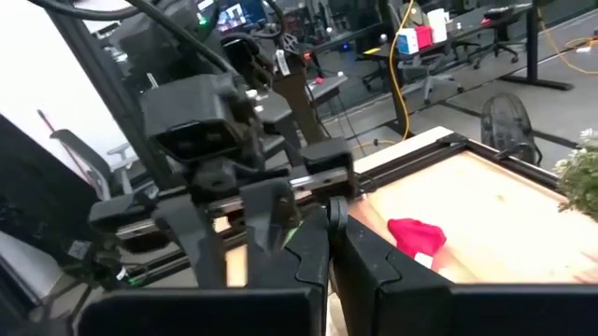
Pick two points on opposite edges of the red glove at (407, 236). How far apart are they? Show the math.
Actual size ~ 9.2 cm
Opposite edges: (389, 231), (440, 247)
Apparent size = sqrt((440 - 389)**2 + (247 - 231)**2) = 53 px
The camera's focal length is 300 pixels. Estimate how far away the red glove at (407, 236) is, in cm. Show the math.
Distance from the camera = focal length * actual size / apparent size = 300 * 9.2 / 53 = 52.1 cm
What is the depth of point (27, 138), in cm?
261.4
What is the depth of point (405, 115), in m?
2.674
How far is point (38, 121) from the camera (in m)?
2.777
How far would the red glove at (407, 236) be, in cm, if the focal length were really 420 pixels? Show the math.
Distance from the camera = focal length * actual size / apparent size = 420 * 9.2 / 53 = 72.9 cm
